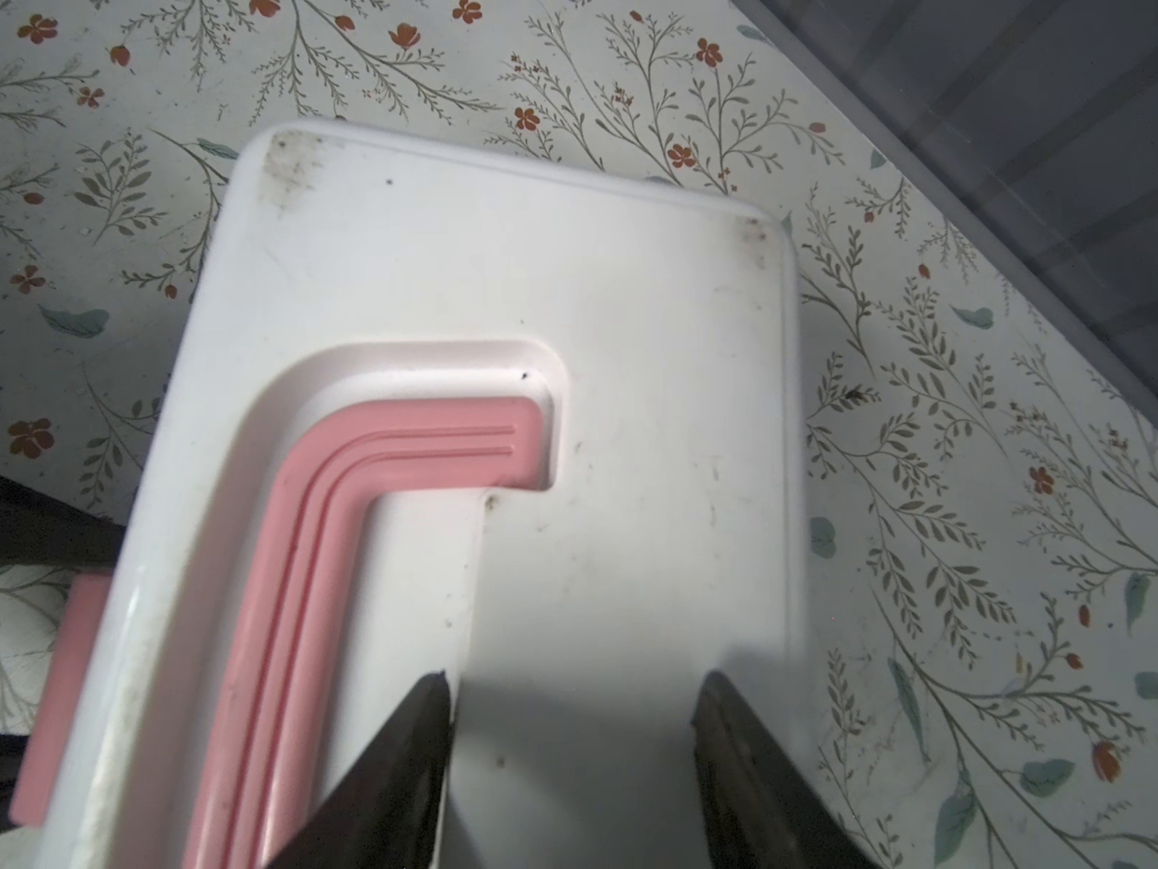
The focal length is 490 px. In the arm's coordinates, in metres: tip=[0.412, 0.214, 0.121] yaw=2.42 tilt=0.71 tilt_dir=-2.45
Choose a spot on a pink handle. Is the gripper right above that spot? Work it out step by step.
Pink handle: at (383, 447)
Spot straight below the gripper: (567, 702)
Gap right in the picture ~ -0.038 m
Gap up in the picture ~ 0.046 m
Picture right, in the arm's axes = (cos(yaw), sin(yaw)) = (cos(2.42), sin(2.42)) = (-0.751, 0.661)
Picture up, in the arm's axes = (-sin(yaw), cos(yaw)) = (-0.661, -0.751)
Move = gap right * picture right + gap up * picture up = -0.038 * (-0.751, 0.661) + 0.046 * (-0.661, -0.751) = (-0.002, -0.060) m
Goal = tip + move = (0.412, 0.214) + (-0.002, -0.060) = (0.410, 0.154) m
Distance to move = sqrt((-0.002)**2 + (-0.060)**2) = 0.060 m
Lined up (within 0.02 m)? 0.060 >= 0.02, so no
